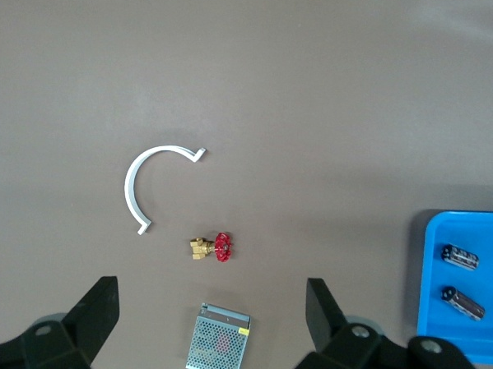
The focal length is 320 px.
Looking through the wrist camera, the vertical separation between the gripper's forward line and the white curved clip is 5.8 cm up.
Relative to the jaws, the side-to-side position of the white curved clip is 5.9 cm left.
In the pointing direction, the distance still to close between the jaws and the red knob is 39.5 cm.
